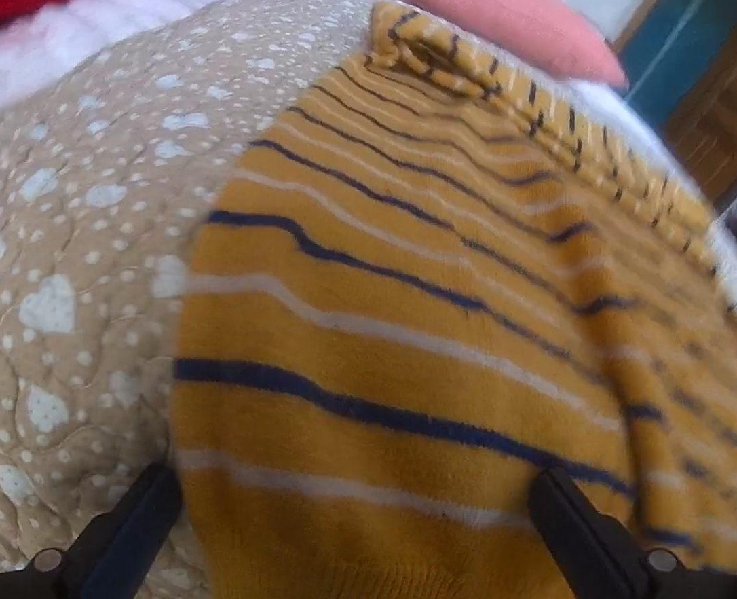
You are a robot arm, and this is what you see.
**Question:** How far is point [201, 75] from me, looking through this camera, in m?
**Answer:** roughly 0.181 meters

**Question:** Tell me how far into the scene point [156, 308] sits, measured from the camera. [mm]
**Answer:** roughly 99 millimeters

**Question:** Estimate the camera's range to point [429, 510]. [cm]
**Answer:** roughly 8.9 centimeters

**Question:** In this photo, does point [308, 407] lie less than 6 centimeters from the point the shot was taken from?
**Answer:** no

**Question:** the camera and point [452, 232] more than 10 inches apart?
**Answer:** no

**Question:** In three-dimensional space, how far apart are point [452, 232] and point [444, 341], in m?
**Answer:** roughly 0.052 meters

